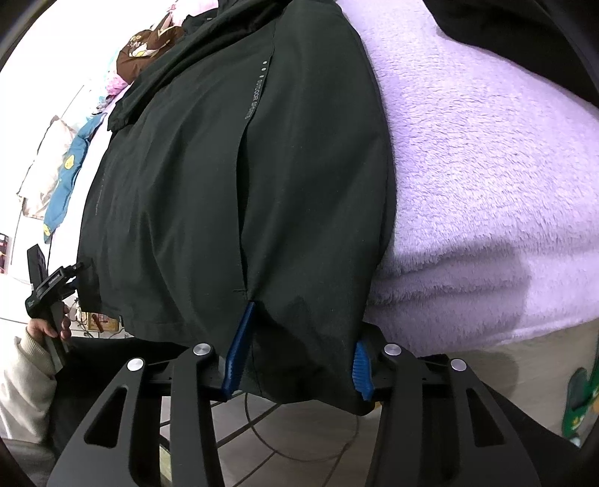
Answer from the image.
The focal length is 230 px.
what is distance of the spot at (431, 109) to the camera That's 86 millimetres.
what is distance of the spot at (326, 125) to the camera That's 102 millimetres.
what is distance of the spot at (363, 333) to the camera That's 91 millimetres.
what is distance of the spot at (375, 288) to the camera That's 103 millimetres.
